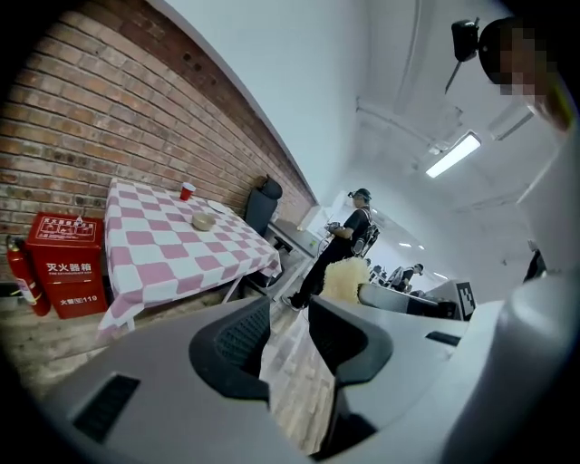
How far is point [250, 203] from where the picture was taken? Answer in meters. Just the number.
1.132
I'd like the distance from the camera to point [269, 103]. Answer in meters. Just the number.
0.653
What's the distance from my viewpoint to point [163, 239]? Answer in meters. Just the number.
0.358
Given point [405, 176] and point [275, 326], return the one closer to the camera.
point [275, 326]
